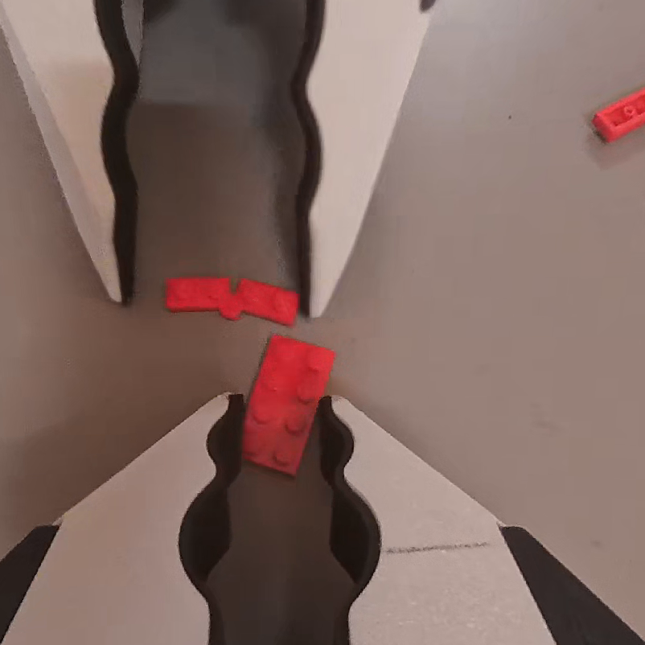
The distance between the lens and the spot at pixel (340, 600) is 135 mm.
Between the spot at pixel (125, 97) and the spot at pixel (527, 92), the one that lies farther from the camera is the spot at pixel (527, 92).
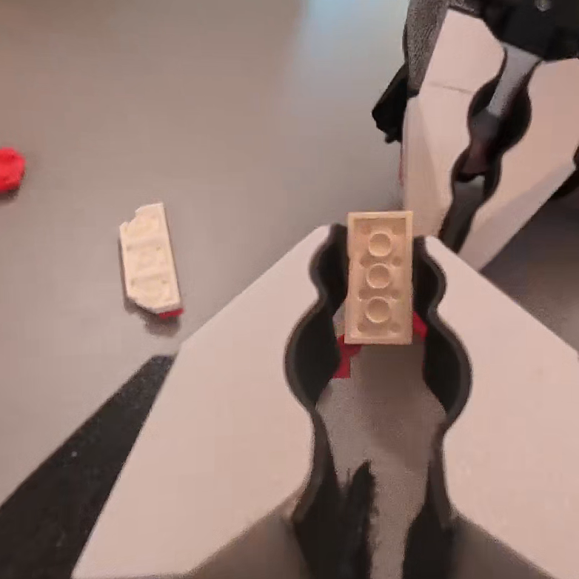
The distance between the lens and the spot at pixel (504, 562) is 63 mm.
Between the spot at pixel (35, 571) and the spot at pixel (149, 305), the one that lies farther from the camera is the spot at pixel (149, 305).
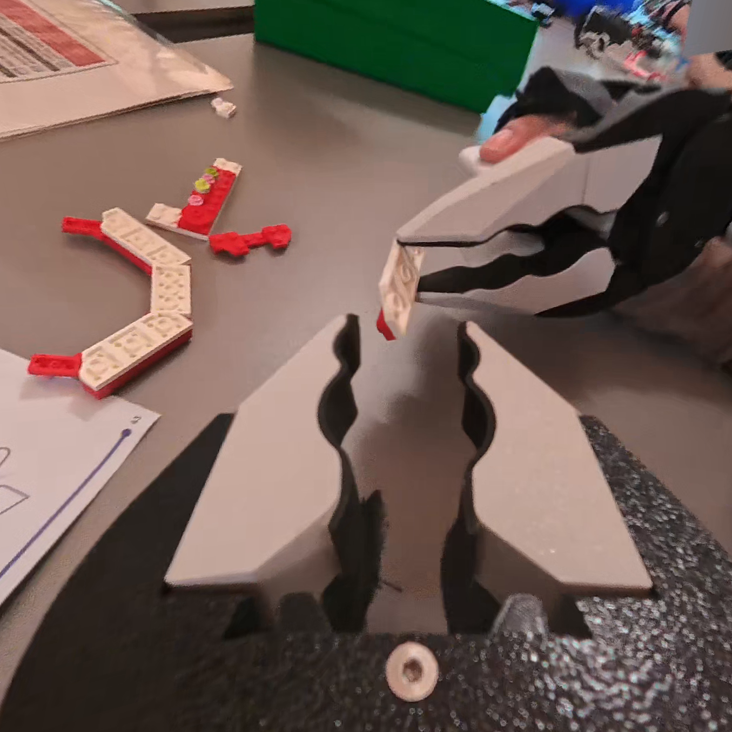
The distance between the lens and the spot at pixel (329, 14) is 421 mm.
Between the spot at pixel (223, 78) and the spot at pixel (81, 331), the one that lies farther from the camera is the spot at pixel (223, 78).
